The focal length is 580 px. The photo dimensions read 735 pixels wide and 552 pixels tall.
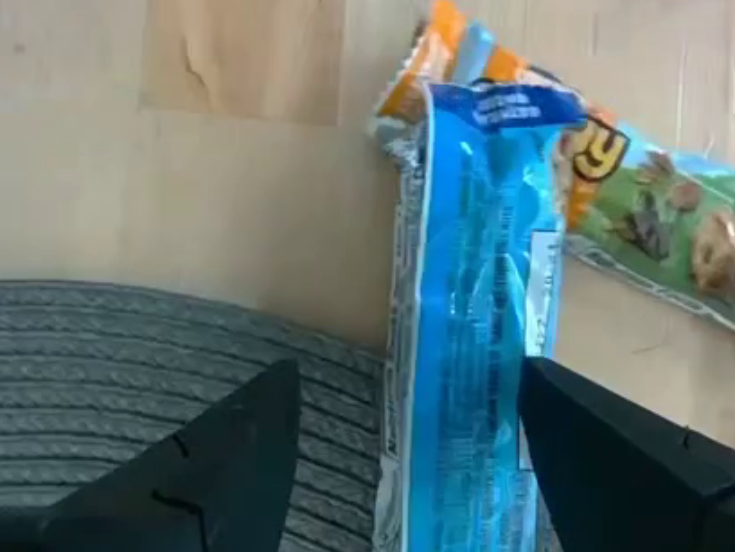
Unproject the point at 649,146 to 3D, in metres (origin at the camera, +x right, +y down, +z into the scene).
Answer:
(0.060, -0.027, 0.124)

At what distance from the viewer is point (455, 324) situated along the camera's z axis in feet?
0.347

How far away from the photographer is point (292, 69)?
5.24 inches

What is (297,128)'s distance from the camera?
0.434 ft

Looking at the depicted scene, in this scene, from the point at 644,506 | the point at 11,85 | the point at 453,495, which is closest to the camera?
the point at 644,506

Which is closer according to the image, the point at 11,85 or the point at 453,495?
the point at 453,495

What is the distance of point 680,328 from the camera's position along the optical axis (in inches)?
5.44

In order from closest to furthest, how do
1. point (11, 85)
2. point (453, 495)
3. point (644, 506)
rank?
1. point (644, 506)
2. point (453, 495)
3. point (11, 85)

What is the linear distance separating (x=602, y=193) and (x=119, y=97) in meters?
0.106

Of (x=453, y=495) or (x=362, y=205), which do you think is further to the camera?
(x=362, y=205)

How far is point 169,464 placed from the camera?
65 millimetres

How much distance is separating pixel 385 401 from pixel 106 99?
9.0cm

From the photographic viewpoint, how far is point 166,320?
12.6 centimetres

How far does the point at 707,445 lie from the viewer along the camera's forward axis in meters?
0.071

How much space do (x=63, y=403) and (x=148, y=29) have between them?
8.3 cm

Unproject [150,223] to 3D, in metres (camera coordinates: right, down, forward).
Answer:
(-0.047, -0.011, 0.128)

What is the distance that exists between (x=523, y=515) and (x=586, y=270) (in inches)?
2.31

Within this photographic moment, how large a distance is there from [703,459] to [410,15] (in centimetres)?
11.1

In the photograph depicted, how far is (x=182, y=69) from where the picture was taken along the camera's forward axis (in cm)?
13.1

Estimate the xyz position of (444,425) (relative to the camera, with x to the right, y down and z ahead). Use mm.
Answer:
(14, 27, 105)

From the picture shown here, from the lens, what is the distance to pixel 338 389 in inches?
5.04

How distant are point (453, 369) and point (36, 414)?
0.288ft

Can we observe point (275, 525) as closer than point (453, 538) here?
Yes
